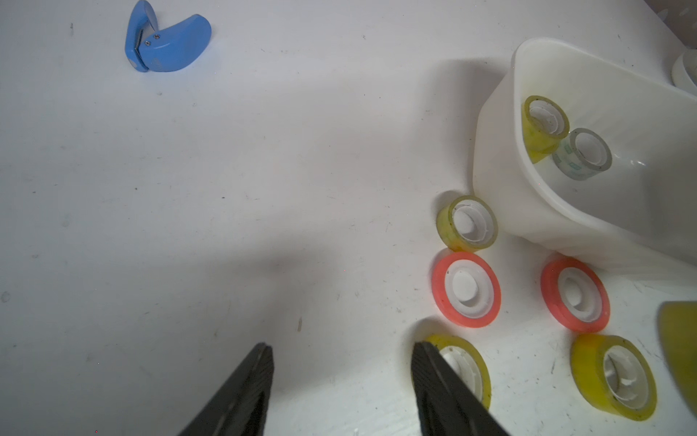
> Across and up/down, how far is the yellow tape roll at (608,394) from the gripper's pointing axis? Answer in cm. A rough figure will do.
18 centimetres right, 9 centimetres down.
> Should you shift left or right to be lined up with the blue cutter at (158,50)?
Left.
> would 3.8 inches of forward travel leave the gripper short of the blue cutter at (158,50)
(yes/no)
Yes.
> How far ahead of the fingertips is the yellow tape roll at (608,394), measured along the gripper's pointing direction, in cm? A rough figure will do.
Roughly 3 centimetres.
